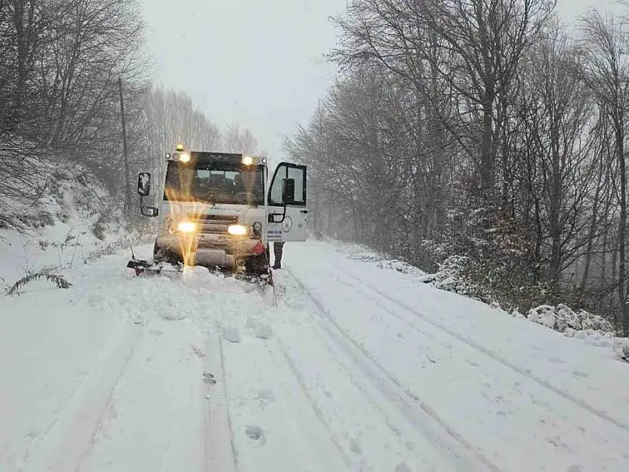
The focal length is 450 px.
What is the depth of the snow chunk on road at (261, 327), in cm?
516.8
